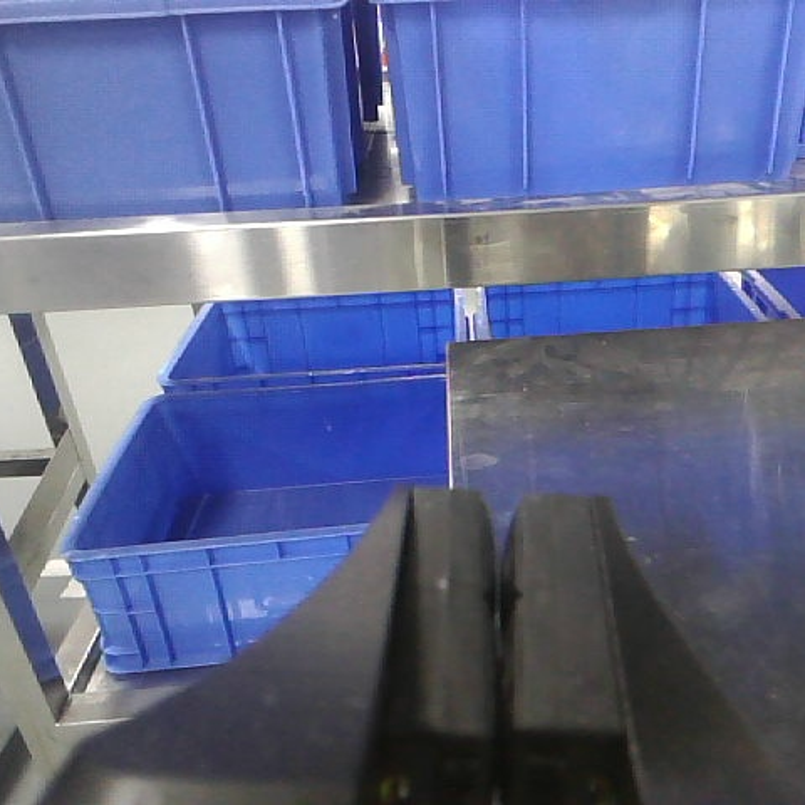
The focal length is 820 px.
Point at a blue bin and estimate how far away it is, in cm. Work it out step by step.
Position in the image: (539, 96)
Opposite edges: (394, 100), (804, 100)
Size in the image = 804 − 394 = 410 px
Physical size ≈ 31.5 cm
Distance = focal length × physical size ÷ size in the image = 820 × 31.5 ÷ 410 = 63.0 cm
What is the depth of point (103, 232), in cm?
59.5
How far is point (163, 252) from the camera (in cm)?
60.2
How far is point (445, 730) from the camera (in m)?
0.08
